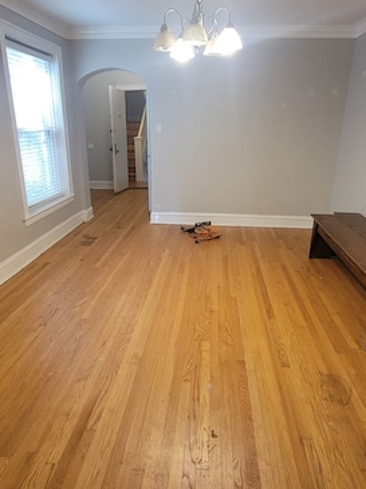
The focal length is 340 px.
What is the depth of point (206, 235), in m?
4.348
